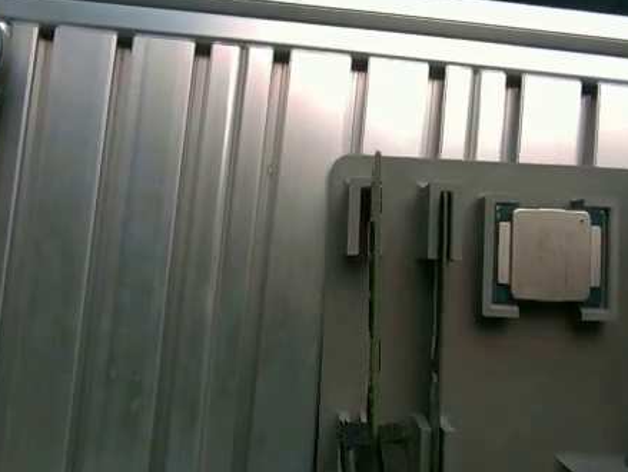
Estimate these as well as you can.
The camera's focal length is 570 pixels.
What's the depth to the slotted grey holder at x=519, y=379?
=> Approximately 26.4 cm
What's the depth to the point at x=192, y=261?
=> Approximately 28.3 cm
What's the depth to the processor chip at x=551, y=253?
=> Approximately 25.4 cm
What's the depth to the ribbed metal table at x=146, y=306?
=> Approximately 28.1 cm
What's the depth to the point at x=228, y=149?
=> Approximately 28.6 cm
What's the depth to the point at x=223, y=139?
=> Approximately 28.6 cm
